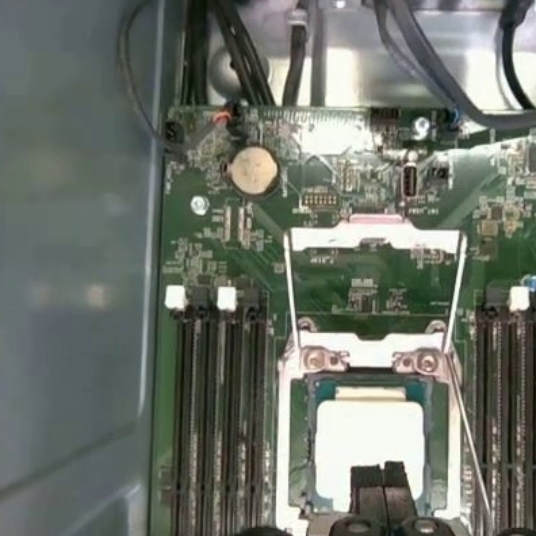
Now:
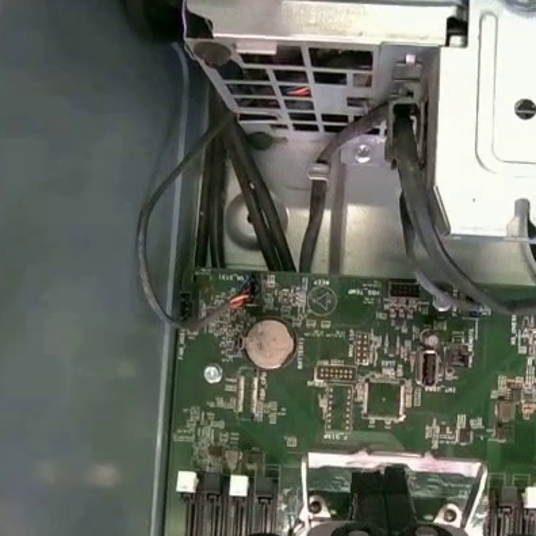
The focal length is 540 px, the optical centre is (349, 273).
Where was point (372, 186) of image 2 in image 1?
[350, 31]
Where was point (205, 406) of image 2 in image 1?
[192, 237]
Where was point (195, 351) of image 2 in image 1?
[182, 184]
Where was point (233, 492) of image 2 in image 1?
[222, 306]
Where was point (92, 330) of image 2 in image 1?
[76, 99]
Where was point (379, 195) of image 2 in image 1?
[357, 39]
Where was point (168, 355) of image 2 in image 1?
[155, 186]
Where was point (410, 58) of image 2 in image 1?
out of view
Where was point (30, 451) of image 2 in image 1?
[15, 166]
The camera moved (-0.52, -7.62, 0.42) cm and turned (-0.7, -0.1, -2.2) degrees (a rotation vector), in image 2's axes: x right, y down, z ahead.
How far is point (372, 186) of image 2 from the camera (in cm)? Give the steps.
Match in image 1: (350, 31)
Lens distortion: small
Corrected for the turn = (350, 31) rotated by (0.7, 0.1, 2.2) degrees = (360, 23)
Parallax in y = 23 - 186 = -163 px
Pixels from centre = 23 - 273 = -250 px
Depth = (focal length * move down - pixels from centre * move ahead) / parallax = (540 * (-7.62) - (-250) * 0.42) / (-163) = (-4114.8 - (-105)) / (-163) = -4009.8 / (-163) = 24.6 cm
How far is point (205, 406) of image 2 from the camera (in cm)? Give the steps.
Match in image 1: (192, 237)
Lens distortion: small
Corrected for the turn = (192, 237) rotated by (0.7, 0.1, 2.2) degrees = (194, 224)
Parallax in y = 224 - 406 = -182 px
Pixels from centre = 224 - 273 = -49 px
Depth = (focal length * move down - pixels from centre * move ahead) / parallax = (540 * (-7.62) - (-49) * 0.42) / (-182) = (-4114.8 - (-20.58)) / (-182) = -4094.22 / (-182) = 22.5 cm
